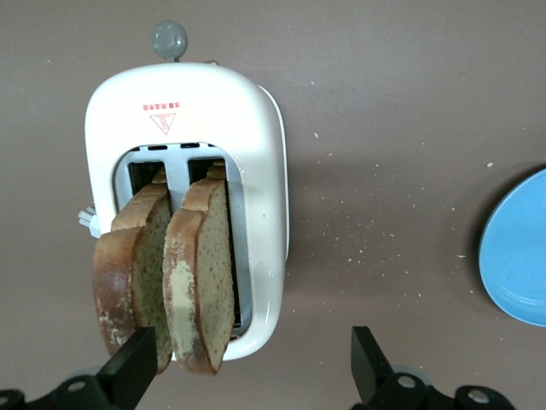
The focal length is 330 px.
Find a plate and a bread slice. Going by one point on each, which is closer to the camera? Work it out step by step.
Plate: pixel (513, 247), depth ≈ 37.8 cm
Bread slice: pixel (198, 282), depth ≈ 16.4 cm
Compare the depths: 16.4 < 37.8
Closer to the camera: bread slice
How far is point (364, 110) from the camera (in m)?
0.357
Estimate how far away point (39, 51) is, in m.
0.356
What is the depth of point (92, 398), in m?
0.097
